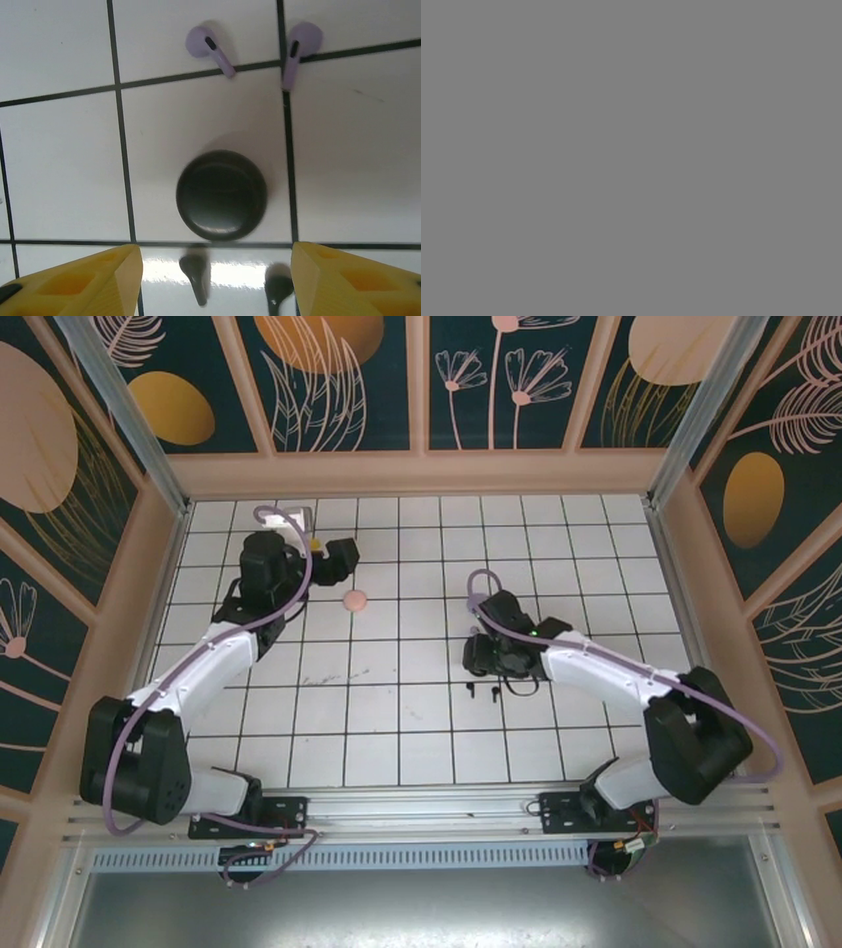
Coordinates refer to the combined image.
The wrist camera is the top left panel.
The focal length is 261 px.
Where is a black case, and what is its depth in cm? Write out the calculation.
Pixel: (222, 195)
Opposite edges: (175, 195), (267, 195)
Size in pixels = 267 - 175 = 92 px
Real size ≈ 4.8 cm
Distance = focal length · real size / size in pixels = 261 · 4.8 / 92 = 13.6 cm
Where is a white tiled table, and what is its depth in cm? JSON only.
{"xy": [60, 165], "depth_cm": 17.6}
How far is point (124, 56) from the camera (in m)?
0.158
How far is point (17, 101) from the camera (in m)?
0.180
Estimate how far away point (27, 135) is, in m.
0.180
